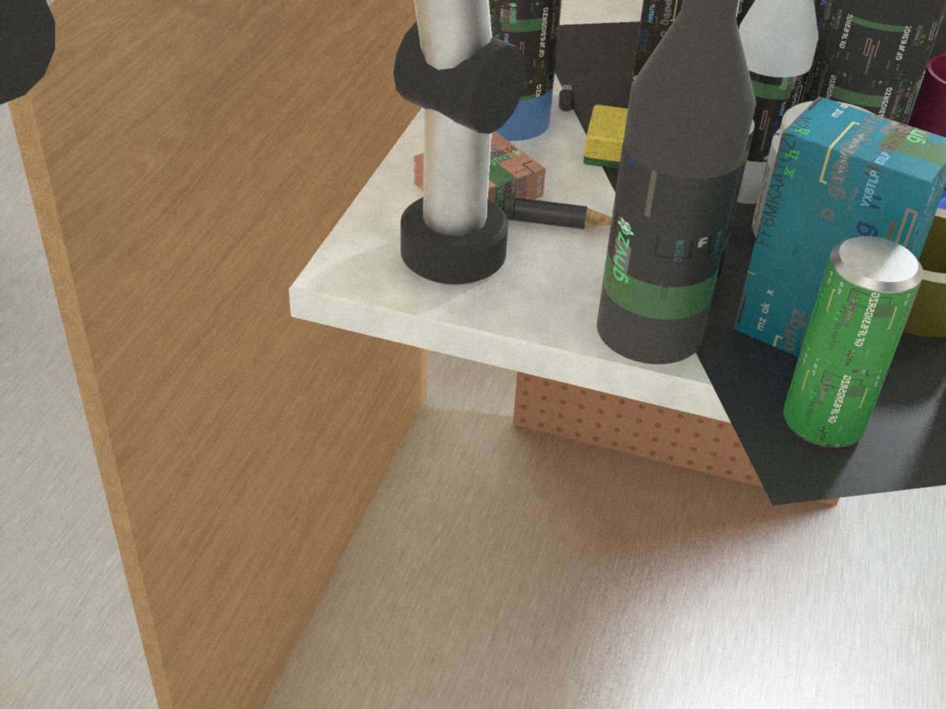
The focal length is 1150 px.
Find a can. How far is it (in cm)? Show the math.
Position in the image: (851, 339)
Endpoints: (816, 445), (885, 238)
Apparent size = √((885 - 816)² + (445 - 238)²) = 218 px
Real size ≈ 13.9 cm
Distance = focal length · real size / apparent size = 1150 · 13.9 / 218 = 73.3 cm
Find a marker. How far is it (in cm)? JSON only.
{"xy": [553, 213], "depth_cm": 90.3}
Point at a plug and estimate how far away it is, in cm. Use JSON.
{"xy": [566, 98], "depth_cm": 105.1}
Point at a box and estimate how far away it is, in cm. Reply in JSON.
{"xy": [832, 203], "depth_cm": 72.6}
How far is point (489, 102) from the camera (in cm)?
76.3
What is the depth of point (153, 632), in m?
1.20
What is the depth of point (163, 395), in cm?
108.8
